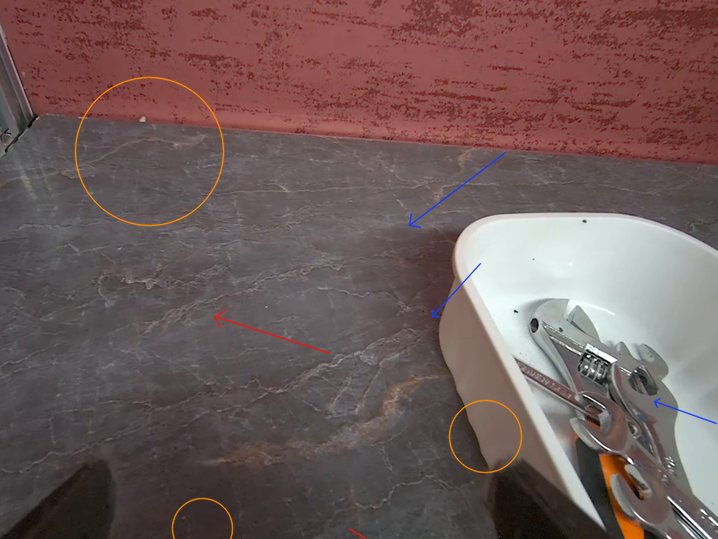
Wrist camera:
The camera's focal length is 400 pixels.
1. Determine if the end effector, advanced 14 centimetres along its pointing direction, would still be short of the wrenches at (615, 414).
No.
